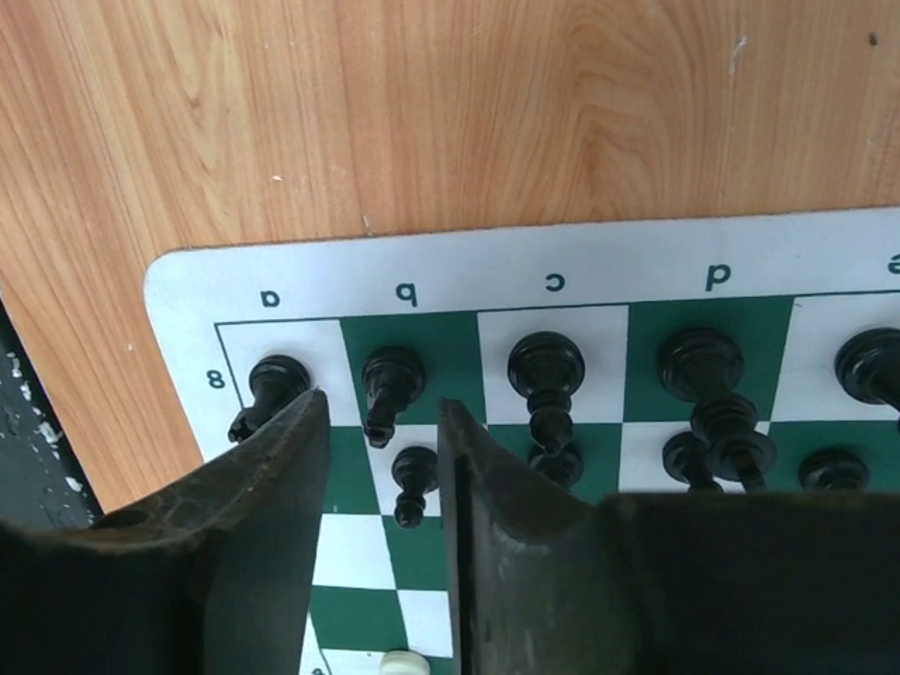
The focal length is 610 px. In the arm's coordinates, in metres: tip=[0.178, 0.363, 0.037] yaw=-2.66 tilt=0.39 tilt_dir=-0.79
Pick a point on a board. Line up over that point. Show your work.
Board: pixel (793, 280)
Going straight down, the gripper lands at: (388, 379)
Gap right in the picture: about 0.095 m
Gap up in the picture: about 0.031 m
Picture right, in the arm's axes = (cos(yaw), sin(yaw)) = (cos(-2.66), sin(-2.66)) = (-0.886, -0.463)
Picture up, in the arm's axes = (-sin(yaw), cos(yaw)) = (0.463, -0.886)
Move = gap right * picture right + gap up * picture up = 0.095 * (-0.886, -0.463) + 0.031 * (0.463, -0.886) = (-0.070, -0.071) m
Target = tip + move = (0.178, 0.363) + (-0.070, -0.071) = (0.108, 0.292) m
Length of the move = sqrt((-0.070)^2 + (-0.071)^2) = 0.100 m
Lined up to begin with (within 0.02 m)? 0.100 >= 0.02, so no
